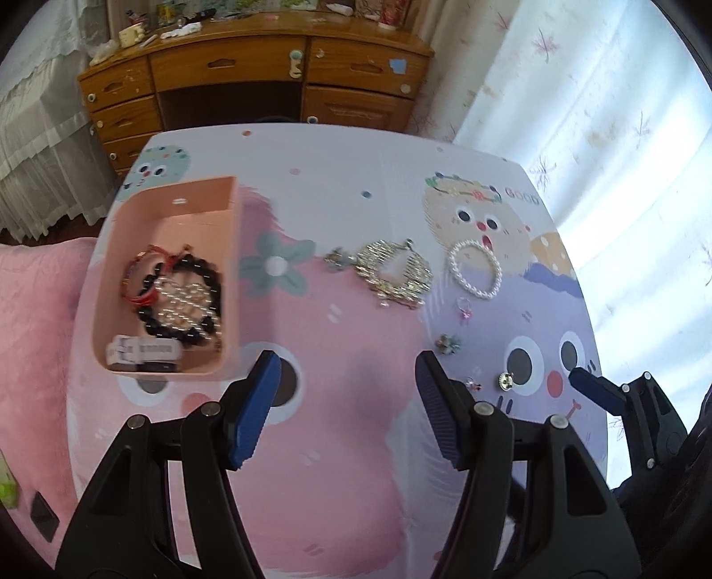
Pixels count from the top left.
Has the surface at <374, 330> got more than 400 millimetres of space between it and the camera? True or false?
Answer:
False
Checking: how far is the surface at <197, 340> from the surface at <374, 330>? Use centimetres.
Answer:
15.7 centimetres
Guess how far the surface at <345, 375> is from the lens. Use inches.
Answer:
8.7 inches
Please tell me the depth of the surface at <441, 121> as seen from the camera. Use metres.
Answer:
0.605 metres
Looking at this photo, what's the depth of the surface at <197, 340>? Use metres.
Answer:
0.203 metres
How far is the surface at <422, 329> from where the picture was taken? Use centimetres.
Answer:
25.2 centimetres
